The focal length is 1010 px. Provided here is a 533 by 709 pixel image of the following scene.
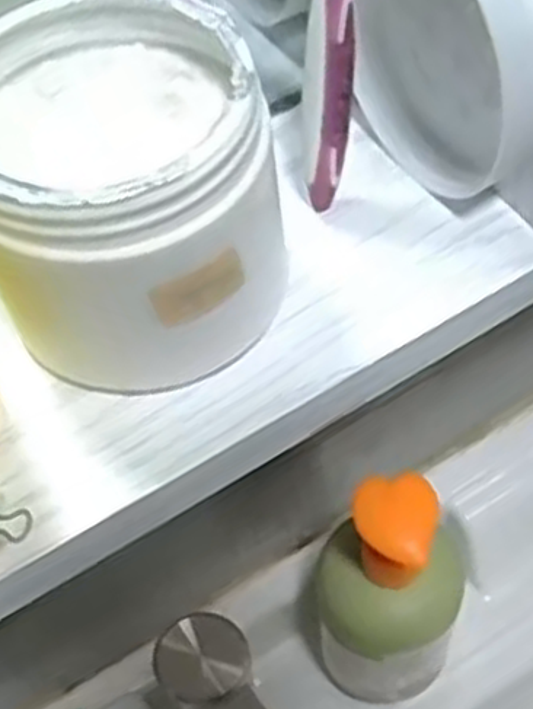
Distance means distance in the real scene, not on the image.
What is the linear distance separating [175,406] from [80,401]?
0.026 m

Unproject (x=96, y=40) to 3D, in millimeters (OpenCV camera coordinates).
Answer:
(-43, -79, 282)

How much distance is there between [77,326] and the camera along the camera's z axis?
27.3 centimetres

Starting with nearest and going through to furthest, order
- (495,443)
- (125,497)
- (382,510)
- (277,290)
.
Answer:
(125,497)
(277,290)
(382,510)
(495,443)

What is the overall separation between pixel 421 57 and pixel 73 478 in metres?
0.158

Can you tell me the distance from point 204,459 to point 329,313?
55mm

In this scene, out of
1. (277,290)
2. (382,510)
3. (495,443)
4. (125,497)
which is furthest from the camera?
(495,443)

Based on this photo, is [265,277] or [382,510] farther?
[382,510]

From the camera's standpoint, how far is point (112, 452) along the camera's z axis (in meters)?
0.270

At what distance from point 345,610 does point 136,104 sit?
28.4cm

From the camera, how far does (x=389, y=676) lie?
1.777 ft

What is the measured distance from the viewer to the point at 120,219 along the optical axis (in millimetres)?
229

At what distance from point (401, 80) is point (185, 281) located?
0.375ft

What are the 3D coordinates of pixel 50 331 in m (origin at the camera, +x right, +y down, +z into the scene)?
(-0.056, -0.005, 0.272)

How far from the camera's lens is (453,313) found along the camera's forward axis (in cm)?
28.7

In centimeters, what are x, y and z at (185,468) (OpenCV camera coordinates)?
(-2.1, 3.0, 26.6)

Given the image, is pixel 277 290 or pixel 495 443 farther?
pixel 495 443

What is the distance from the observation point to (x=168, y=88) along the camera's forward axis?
0.276 metres

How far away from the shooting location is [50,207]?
0.227 metres

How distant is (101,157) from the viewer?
27.2 centimetres

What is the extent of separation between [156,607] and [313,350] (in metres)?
0.300

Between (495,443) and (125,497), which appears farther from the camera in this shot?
(495,443)

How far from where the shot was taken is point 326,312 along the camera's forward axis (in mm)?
286
